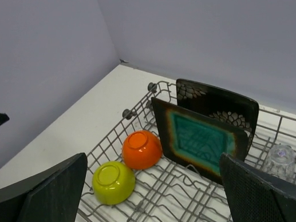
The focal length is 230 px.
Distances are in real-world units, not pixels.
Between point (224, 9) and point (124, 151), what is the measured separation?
1.481 feet

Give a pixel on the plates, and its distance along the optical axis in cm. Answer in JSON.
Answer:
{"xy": [199, 137], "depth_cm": 46.3}

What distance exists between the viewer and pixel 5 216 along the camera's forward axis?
0.223 ft

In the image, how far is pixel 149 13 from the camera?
76.0 cm

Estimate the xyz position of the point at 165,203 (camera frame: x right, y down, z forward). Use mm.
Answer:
(42, 217, 514)

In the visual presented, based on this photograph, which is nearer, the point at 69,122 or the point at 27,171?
the point at 27,171

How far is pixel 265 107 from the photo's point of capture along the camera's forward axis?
2.113 feet

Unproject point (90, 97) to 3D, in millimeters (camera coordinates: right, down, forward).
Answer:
(-222, -51, 878)

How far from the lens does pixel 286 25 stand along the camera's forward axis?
0.517 meters

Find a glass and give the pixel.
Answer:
[279,158]

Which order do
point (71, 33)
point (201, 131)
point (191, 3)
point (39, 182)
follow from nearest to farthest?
point (39, 182)
point (201, 131)
point (191, 3)
point (71, 33)

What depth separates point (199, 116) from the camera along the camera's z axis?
1.382ft

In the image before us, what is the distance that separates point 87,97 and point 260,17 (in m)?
0.631

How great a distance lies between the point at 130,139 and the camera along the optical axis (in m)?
0.595

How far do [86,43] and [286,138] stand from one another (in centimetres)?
76.3

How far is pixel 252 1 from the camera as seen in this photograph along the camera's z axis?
0.531 meters

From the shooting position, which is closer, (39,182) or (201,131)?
(39,182)

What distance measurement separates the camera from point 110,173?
53.8 centimetres

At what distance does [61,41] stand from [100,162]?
46.5 centimetres
